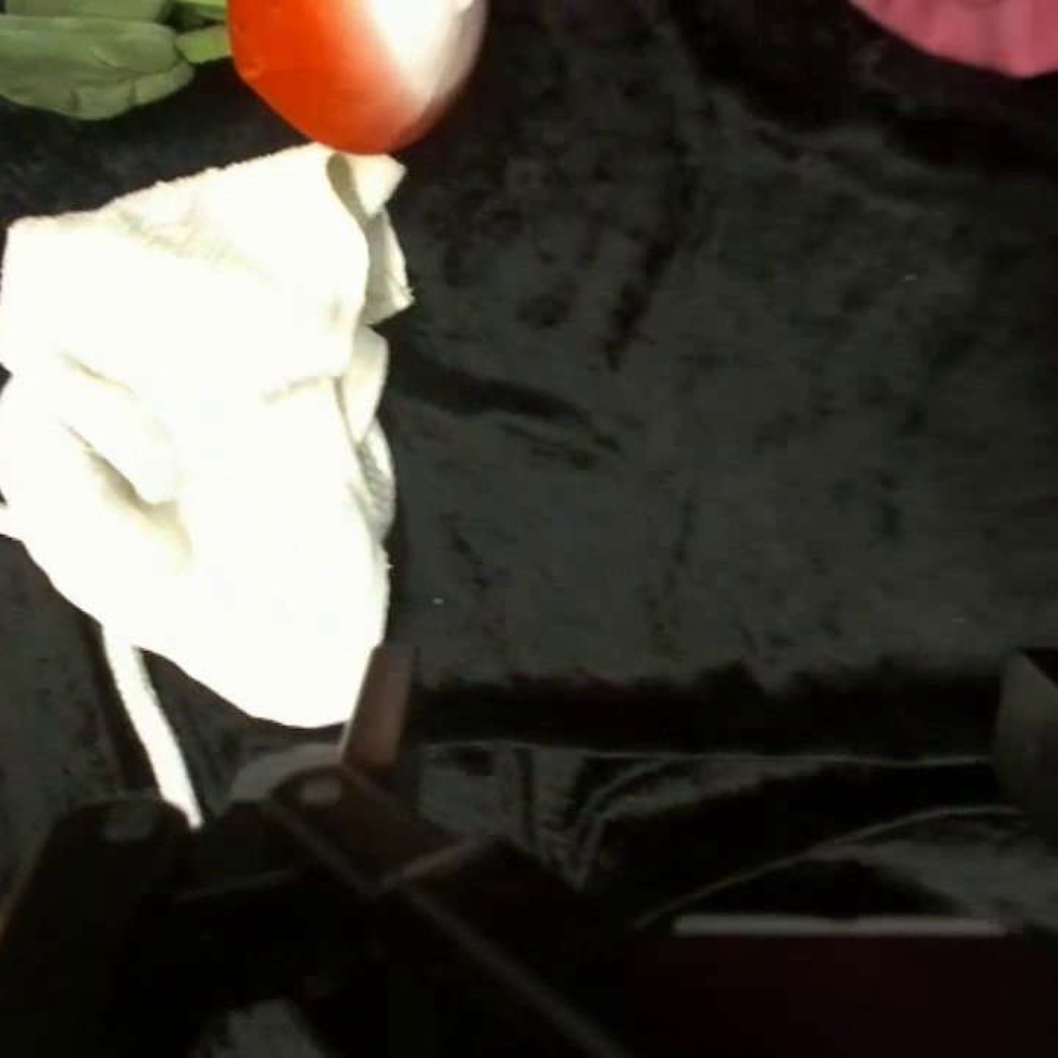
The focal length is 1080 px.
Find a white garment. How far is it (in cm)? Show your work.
Pixel: (197, 426)
Endpoints: (35, 218), (390, 597)
Size in the image = sqrt((390 - 35)^2 + (597 - 218)^2) = 519 px
Real size ≈ 18.8 cm
Depth = focal length * real size / size in the image = 1080 * 18.8 / 519 = 39.1 cm
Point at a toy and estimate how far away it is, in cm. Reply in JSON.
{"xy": [351, 66], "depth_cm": 31.2}
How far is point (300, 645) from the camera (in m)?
0.422
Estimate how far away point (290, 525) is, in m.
0.404
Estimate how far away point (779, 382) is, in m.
0.360
